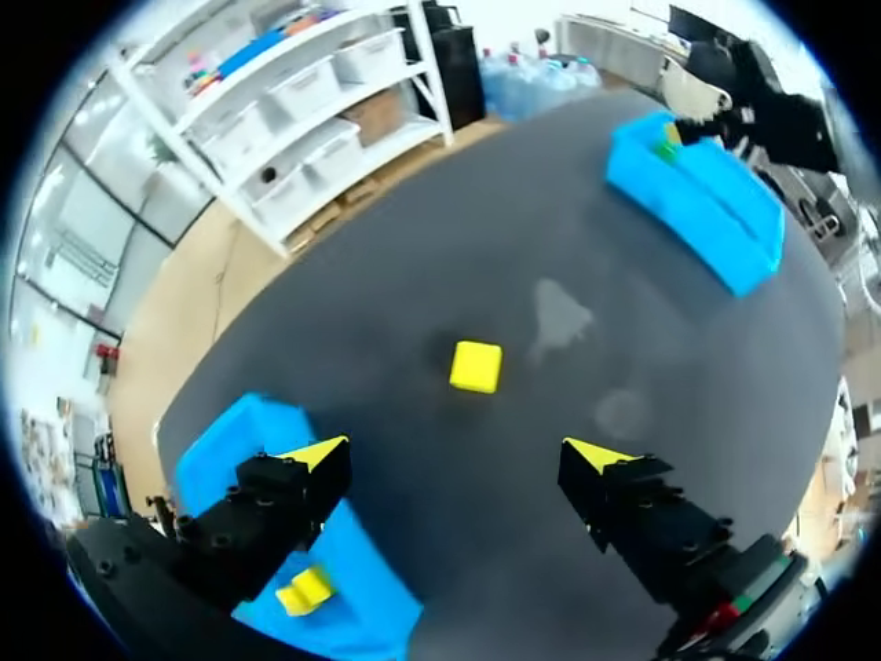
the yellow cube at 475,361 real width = 3 centimeters
